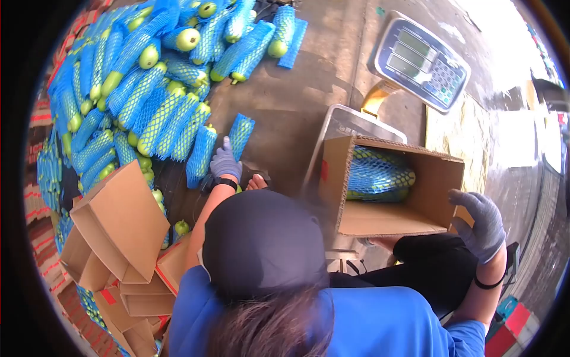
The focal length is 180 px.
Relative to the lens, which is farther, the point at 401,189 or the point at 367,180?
the point at 401,189

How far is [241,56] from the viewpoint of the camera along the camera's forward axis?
1.562ft

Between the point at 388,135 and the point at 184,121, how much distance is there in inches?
26.56

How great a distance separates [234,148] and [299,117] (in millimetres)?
241

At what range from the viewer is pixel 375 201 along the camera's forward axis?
0.49 metres

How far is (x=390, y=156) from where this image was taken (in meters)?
0.48

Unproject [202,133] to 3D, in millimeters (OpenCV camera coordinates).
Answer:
(-320, -157, 518)

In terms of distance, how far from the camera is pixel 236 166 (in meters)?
0.53

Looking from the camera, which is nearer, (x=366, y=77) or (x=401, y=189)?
(x=401, y=189)

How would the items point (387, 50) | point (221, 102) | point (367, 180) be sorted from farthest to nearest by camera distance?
point (221, 102) > point (367, 180) > point (387, 50)

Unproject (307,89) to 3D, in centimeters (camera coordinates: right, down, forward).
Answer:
(2.3, -32.3, 58.1)

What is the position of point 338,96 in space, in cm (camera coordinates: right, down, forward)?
(13.3, -30.2, 58.7)

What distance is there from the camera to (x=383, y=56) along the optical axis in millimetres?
275

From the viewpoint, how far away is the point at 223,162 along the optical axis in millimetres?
506

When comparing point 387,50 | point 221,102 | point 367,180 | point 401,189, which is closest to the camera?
point 387,50

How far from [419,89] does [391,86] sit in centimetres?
13.7

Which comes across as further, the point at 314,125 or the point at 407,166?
the point at 314,125

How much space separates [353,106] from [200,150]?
55.6 centimetres

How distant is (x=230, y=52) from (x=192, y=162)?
0.39 metres

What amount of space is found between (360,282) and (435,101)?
1.573ft

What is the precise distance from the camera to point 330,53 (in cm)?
55.5

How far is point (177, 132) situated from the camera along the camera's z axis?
0.49 meters

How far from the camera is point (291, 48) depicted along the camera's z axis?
1.766ft
